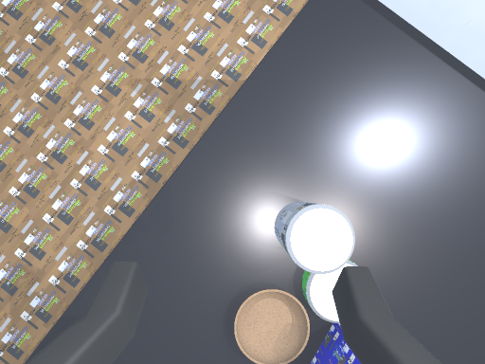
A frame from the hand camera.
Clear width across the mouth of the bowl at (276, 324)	95 millimetres
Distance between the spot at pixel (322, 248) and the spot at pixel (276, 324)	169 millimetres
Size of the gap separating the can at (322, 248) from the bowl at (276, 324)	50 millimetres
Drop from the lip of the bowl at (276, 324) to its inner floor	22 millimetres
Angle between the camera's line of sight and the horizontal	87 deg
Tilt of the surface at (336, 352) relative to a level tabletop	90 deg
